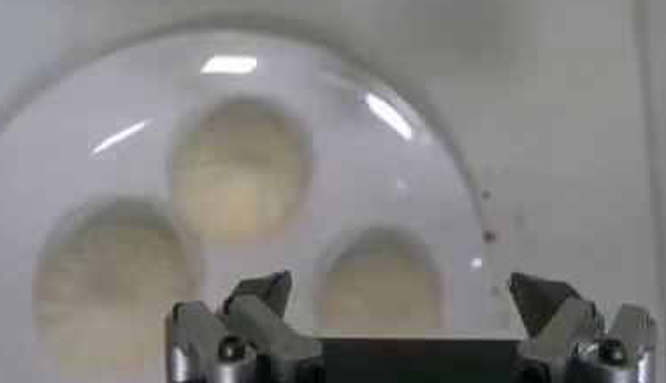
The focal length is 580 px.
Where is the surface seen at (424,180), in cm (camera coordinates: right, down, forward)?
(5.9, -0.8, 36.3)

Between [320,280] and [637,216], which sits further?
[637,216]

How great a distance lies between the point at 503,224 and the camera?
1.225 ft

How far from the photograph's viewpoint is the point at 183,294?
1.116 ft

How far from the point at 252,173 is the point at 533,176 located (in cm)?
18.7

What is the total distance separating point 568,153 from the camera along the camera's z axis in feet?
1.269

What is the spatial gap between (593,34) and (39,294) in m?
0.389

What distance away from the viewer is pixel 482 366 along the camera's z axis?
0.512ft

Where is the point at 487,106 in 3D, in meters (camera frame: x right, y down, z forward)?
(0.105, -0.057, 0.378)

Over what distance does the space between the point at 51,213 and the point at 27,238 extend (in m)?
0.017

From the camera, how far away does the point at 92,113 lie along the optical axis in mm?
325

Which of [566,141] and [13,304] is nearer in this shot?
[13,304]

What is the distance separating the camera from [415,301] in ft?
1.192

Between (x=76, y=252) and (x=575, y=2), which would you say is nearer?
(x=76, y=252)

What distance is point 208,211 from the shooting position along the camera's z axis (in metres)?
0.344

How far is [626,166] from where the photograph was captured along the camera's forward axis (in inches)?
15.52

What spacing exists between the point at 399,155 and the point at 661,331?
8.96 inches

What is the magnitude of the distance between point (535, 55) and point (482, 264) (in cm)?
14.9

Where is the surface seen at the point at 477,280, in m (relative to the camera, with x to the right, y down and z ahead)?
(0.093, 0.056, 0.368)

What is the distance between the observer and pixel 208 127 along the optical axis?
342 mm

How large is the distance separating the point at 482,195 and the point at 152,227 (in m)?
0.204
